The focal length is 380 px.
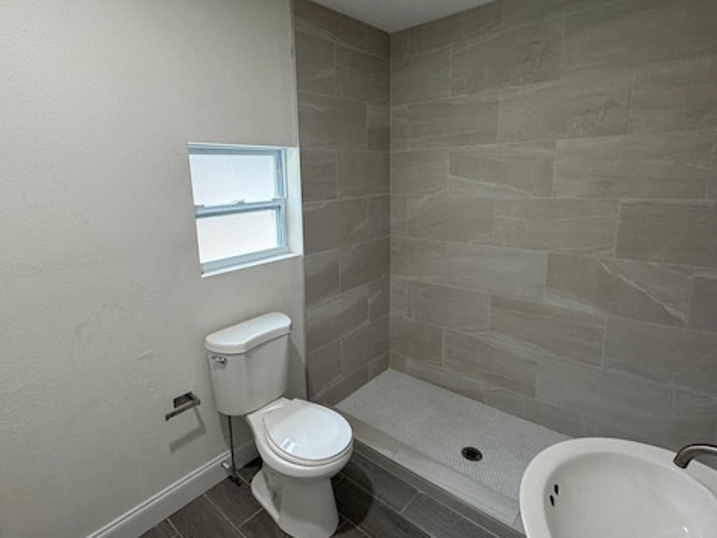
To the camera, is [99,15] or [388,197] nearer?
[99,15]

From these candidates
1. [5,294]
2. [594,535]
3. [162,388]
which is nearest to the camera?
[594,535]

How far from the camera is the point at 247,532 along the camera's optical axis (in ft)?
5.36

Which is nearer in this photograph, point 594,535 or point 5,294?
point 594,535

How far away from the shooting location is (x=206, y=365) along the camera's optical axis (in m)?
1.73

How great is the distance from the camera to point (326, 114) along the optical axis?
202 centimetres

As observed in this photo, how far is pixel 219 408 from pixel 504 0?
240 cm

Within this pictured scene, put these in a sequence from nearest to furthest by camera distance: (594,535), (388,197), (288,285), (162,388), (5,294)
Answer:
1. (594,535)
2. (5,294)
3. (162,388)
4. (288,285)
5. (388,197)

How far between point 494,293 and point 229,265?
148 cm

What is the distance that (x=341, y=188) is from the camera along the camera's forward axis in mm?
2185

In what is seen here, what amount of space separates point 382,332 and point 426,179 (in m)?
1.11

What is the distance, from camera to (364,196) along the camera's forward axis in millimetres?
2357

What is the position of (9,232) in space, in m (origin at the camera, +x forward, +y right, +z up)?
(1.11, -1.07, 0.11)

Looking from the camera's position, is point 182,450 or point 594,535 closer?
point 594,535

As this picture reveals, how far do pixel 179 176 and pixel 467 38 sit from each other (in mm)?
1677

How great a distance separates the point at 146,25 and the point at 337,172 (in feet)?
3.62

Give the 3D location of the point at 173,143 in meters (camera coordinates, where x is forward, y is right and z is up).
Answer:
(1.45, -0.73, 0.50)

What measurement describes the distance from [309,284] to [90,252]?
108cm

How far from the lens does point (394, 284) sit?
8.88 feet

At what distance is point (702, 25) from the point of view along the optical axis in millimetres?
1538

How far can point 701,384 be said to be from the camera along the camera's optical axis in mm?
1797

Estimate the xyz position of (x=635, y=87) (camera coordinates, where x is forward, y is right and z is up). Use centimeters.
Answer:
(169, 118, 79)

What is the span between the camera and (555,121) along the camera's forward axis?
1898mm
